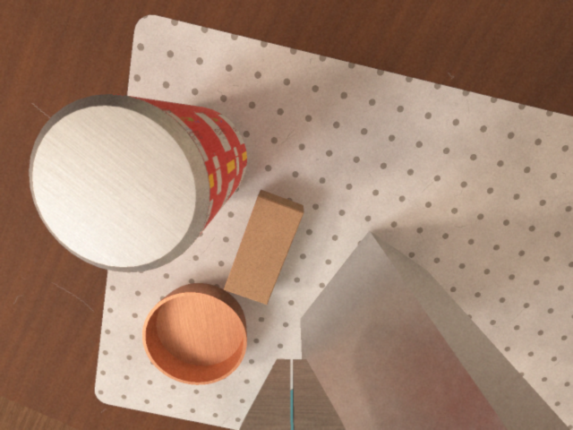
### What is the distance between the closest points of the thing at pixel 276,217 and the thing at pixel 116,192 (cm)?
1.4 cm.

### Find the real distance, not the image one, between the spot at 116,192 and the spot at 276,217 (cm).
11.8 cm.

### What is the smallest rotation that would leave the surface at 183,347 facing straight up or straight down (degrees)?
0 deg.

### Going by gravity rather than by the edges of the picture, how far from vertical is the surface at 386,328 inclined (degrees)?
0 deg.

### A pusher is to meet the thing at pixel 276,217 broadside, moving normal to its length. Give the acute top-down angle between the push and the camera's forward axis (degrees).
69 deg.

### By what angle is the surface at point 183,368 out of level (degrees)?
82 deg.

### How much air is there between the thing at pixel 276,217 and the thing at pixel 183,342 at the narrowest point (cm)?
0.8 cm.

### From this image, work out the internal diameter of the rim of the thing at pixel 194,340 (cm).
7.0 cm.

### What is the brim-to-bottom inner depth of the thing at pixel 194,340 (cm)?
1.6 cm.

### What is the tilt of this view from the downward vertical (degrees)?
15 deg.

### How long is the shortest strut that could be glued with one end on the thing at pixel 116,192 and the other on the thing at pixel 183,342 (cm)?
5.7 cm.

